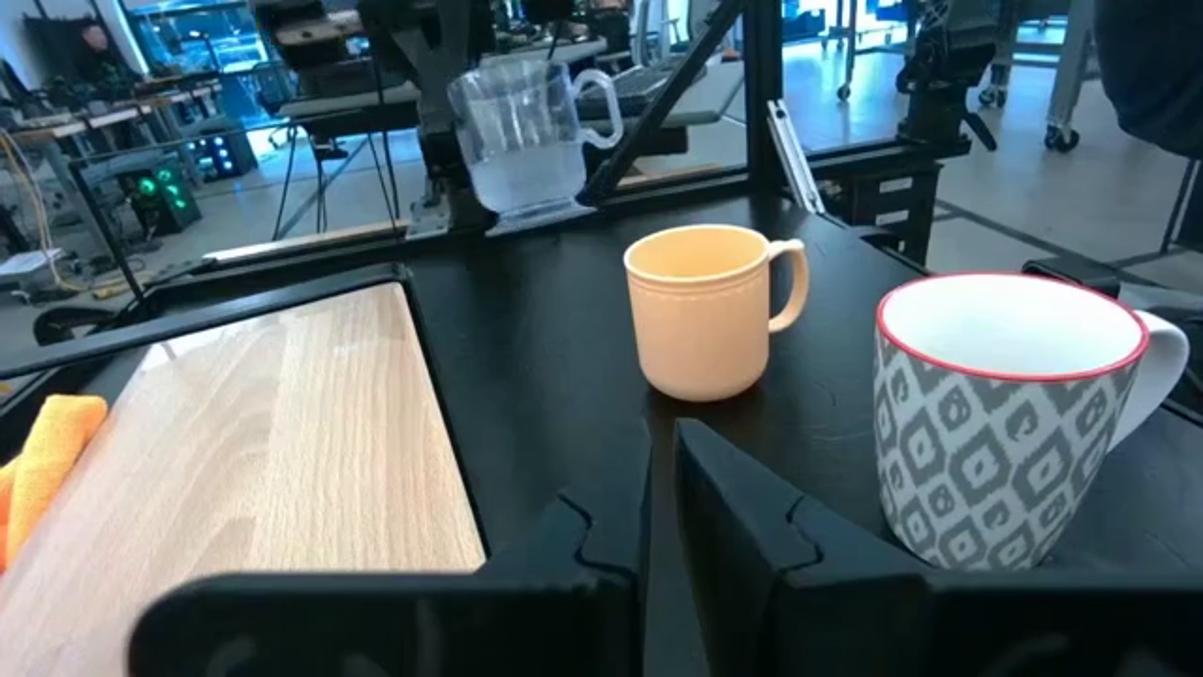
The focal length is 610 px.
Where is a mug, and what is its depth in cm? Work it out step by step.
Location: (717, 369)
Opposite edges: (710, 226), (735, 393)
Size in the image = √((735 − 710)² + (393 − 226)²) = 169 px
True size ≈ 10.8 cm
Depth = focal length × true size / size in the image = 610 × 10.8 / 169 = 39.0 cm
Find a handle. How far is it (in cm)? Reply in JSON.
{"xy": [792, 247], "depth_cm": 37.4}
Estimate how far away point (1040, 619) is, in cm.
3.6
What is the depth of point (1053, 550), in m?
0.259
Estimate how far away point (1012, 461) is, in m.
0.214
